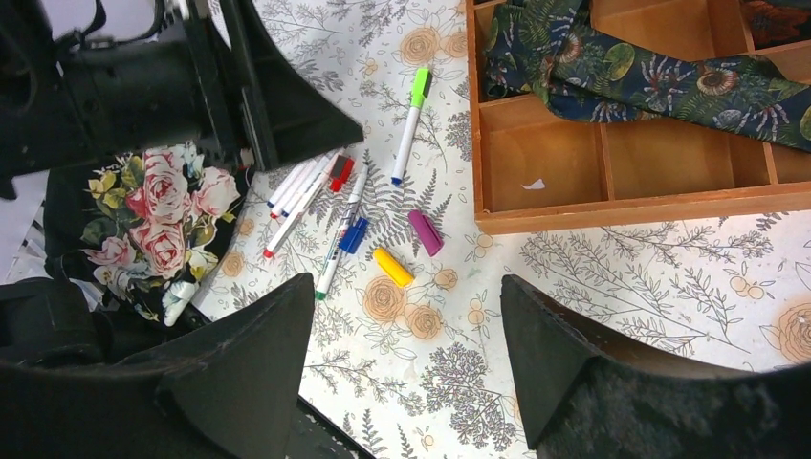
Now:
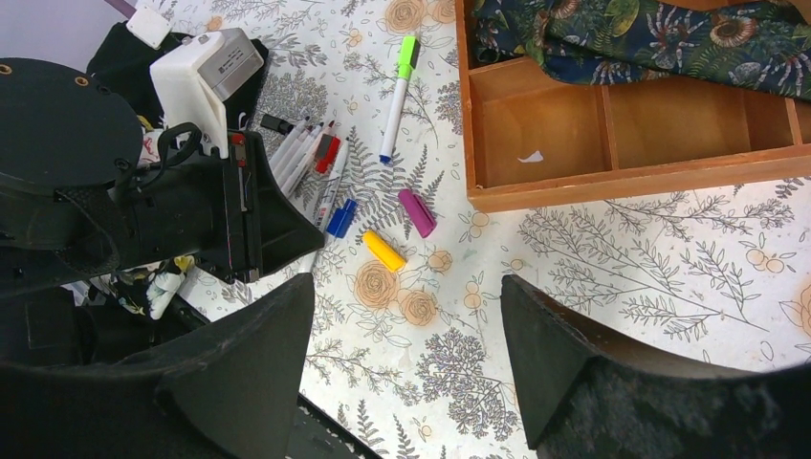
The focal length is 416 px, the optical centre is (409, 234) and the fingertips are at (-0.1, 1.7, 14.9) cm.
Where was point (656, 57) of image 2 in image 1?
[649, 101]
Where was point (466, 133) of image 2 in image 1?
[474, 161]
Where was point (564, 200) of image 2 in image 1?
[564, 225]
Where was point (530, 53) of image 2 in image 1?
[536, 92]
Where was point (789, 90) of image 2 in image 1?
[766, 135]
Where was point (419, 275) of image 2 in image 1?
[425, 291]
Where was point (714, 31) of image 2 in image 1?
[701, 80]
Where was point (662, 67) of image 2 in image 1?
[654, 109]
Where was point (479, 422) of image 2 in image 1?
[480, 432]
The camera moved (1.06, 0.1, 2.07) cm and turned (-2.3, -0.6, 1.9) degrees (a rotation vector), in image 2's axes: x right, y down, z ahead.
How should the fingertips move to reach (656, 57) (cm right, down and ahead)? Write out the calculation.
In image 1: (649, 101)
Lens distortion: small
Without the rotation = (649, 101) rotated by (2.3, 0.6, -1.9) degrees = (653, 73)
Parallax in y = 73 - 57 = 16 px
Pixels from centre = 73 - 234 = -161 px
Depth = (focal length * move down - pixels from centre * move ahead) / parallax = (416 * 0.1 - (-161) * 2.07) / 16 = (41.6 - (-333.27)) / 16 = 374.87 / 16 = 23.4 cm
Right of the camera: about 14.1 cm
Down from the camera: about -10.1 cm
From the fingertips = (right, down, depth) - fingertips = (14.1, -10.1, 23.4) - (-0.1, 1.7, 14.9) = (14.2, -11.8, 8.5) cm
Between the fingers? no
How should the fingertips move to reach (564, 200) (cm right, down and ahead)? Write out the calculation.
In image 1: (564, 225)
Lens distortion: small
Without the rotation = (564, 225) rotated by (2.3, 0.6, -1.9) degrees = (569, 203)
Parallax in x = 569 - 564 = 5 px, too small to triangulate
Depth: about 27.8 cm
Right of the camera = (x - centre x) * depth / focal length = (564 - 409) * 27.8 / 416 = 10.4 cm
Down from the camera = (y - centre y) * depth / focal length = (200 - 234) * 27.8 / 416 = -2.3 cm
From the fingertips = (right, down, depth) - fingertips = (10.4, -2.3, 27.8) - (-0.1, 1.7, 14.9) = (10.5, -4.0, 12.9) cm
Between the fingers? no
